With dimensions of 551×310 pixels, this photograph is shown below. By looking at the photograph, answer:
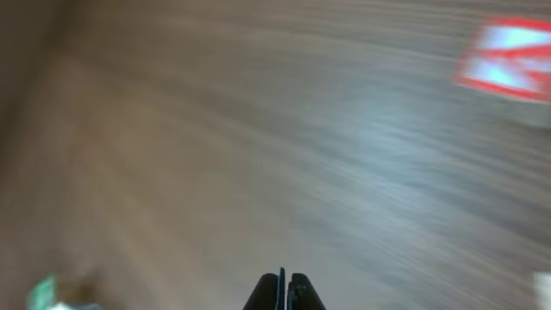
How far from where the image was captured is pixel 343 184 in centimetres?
20.8

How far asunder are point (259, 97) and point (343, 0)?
7.8cm

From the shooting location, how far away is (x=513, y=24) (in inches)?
5.72

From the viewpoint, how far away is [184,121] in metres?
0.311

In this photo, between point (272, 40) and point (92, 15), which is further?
point (92, 15)

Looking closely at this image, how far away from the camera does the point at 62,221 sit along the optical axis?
1.294 feet

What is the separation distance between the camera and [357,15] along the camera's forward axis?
231 mm

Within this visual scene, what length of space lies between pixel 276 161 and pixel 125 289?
0.156 m

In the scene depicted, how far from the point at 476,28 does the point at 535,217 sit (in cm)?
8.8

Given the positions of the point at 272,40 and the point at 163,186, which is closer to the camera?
the point at 272,40

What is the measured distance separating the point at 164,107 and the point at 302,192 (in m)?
0.163

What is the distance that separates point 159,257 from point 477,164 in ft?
0.696

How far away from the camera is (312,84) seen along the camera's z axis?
0.239m

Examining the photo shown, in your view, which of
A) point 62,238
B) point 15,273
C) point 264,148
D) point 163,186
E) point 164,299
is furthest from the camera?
point 15,273

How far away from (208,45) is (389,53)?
0.158 metres

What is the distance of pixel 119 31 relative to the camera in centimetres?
42.9

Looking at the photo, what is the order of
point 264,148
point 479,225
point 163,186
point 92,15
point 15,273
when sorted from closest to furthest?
point 479,225
point 264,148
point 163,186
point 15,273
point 92,15

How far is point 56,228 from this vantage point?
39.9 cm

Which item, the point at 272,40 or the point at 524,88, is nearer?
the point at 524,88

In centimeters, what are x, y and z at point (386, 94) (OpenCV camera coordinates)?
(5.6, -3.1, 20.6)

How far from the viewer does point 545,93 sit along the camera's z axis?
13.3 centimetres

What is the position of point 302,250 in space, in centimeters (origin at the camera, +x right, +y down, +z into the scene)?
(1.4, 4.9, 21.4)

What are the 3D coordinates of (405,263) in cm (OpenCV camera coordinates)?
(5.6, 4.7, 17.8)
